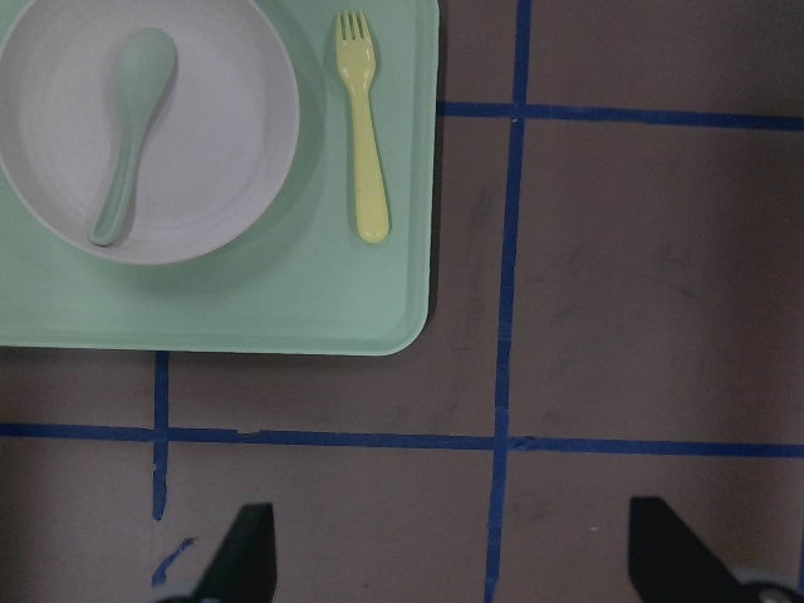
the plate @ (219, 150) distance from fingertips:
323mm
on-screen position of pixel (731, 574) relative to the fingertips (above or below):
below
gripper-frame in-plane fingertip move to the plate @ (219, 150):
left 142mm, up 137mm
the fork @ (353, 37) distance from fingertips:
337mm
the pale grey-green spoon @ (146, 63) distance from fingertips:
367mm
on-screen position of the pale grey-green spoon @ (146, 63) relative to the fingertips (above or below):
above
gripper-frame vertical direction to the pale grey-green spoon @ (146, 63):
up
